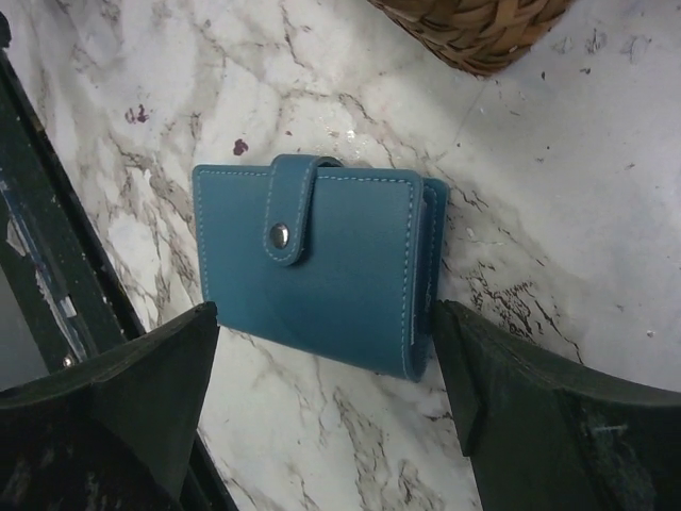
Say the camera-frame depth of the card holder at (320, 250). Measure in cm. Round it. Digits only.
15
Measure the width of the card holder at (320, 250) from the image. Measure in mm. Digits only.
76
